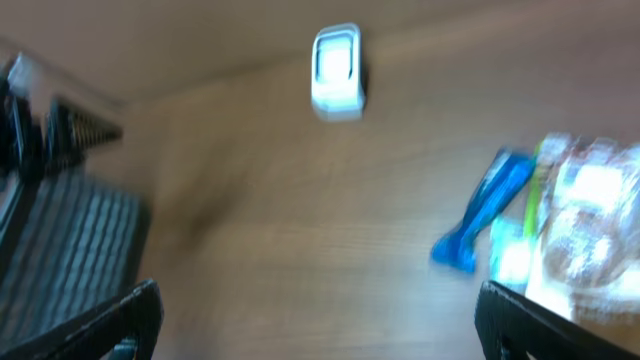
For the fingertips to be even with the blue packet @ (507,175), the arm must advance 326mm.
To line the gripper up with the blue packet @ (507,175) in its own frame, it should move 253mm right and 105mm down.
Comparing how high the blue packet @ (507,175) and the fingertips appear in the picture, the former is higher.
